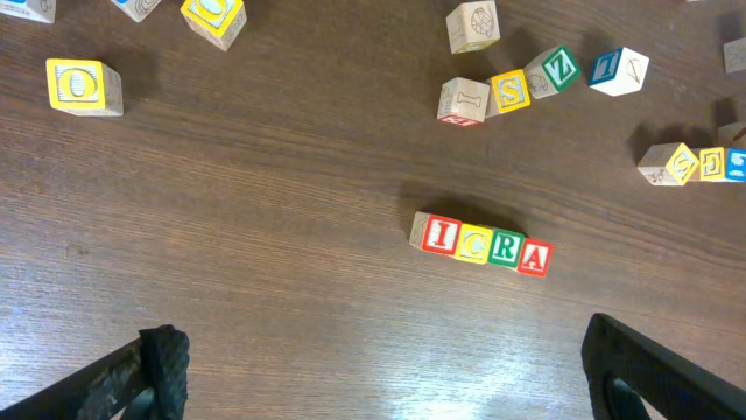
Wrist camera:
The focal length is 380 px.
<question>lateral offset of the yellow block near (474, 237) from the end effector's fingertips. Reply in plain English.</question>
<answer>Relative to the jaws, the side-to-side position of the yellow block near (474, 237) is 8.4 cm to the right.</answer>
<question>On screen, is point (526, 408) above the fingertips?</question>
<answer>No.</answer>
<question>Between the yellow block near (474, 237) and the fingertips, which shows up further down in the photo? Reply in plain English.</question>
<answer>The fingertips are further down in the photo.</answer>
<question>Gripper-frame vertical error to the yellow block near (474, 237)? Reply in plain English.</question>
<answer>The gripper's vertical error to the yellow block near (474, 237), expressed in its own frame, is 8.5 cm down.</answer>
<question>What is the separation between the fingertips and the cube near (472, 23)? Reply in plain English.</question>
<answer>The gap between the jaw tips and the cube near (472, 23) is about 28.2 cm.</answer>
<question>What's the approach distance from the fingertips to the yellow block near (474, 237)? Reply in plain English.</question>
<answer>To be level with the yellow block near (474, 237), the gripper must still advance 20.1 cm.</answer>
